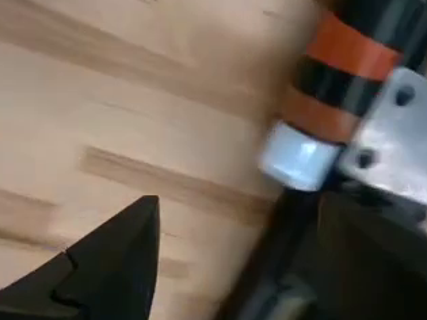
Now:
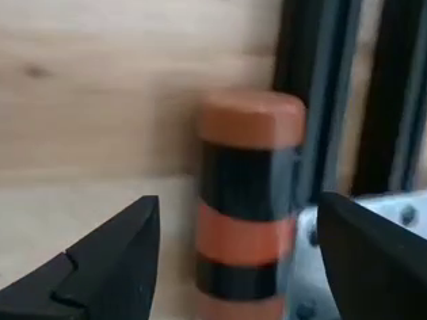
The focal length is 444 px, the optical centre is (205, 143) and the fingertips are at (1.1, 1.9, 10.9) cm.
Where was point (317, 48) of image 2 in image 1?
out of view
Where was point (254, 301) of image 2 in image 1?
[334, 107]
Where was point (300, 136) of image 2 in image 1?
out of view
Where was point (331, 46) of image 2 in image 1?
out of view
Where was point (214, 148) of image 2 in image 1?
out of view
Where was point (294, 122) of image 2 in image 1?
out of view
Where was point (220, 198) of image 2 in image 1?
[345, 7]
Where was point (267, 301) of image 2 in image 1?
[345, 113]
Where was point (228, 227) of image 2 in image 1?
[341, 33]
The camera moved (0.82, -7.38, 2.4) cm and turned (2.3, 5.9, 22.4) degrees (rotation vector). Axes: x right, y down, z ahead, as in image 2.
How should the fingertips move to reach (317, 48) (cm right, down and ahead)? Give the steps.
In image 1: out of view, so can't triangulate
Depth: about 15.8 cm
Right of the camera = (x - centre x) * depth / focal length = (317 - 205) * 15.8 / 444 = 4.0 cm
Down from the camera = (y - centre y) * depth / focal length = (48 - 143) * 15.8 / 444 = -3.4 cm
Offset = (right, down, depth) - fingertips = (4.0, -3.4, 15.8) - (1.1, 1.9, 10.9) = (2.9, -5.3, 4.9) cm
Between the fingers? no
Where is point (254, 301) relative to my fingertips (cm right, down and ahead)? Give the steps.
In image 1: (334, 107)
Lens distortion: small
Corrected for the turn = (334, 107) rotated by (-2.3, -5.9, -22.4) degrees = (267, 89)
Shift in y = 89 - 301 = -212 px
Pixels from centre = 89 - 143 = -54 px
Depth = (focal length * move down - pixels from centre * move ahead) / shift = (444 * (-7.38) - (-54) * 2.4) / (-212) = (-3276.72 - (-129.6)) / (-212) = -3147.12 / (-212) = 14.8 cm
Right of the camera = (x - centre x) * depth / focal length = (254 - 205) * 14.8 / 444 = 1.6 cm
Down from the camera = (y - centre y) * depth / focal length = (301 - 143) * 14.8 / 444 = 5.3 cm
Offset = (right, down, depth) - fingertips = (1.6, 5.3, 14.8) - (1.1, 1.9, 10.9) = (0.5, 3.4, 3.9) cm
Between the fingers? no
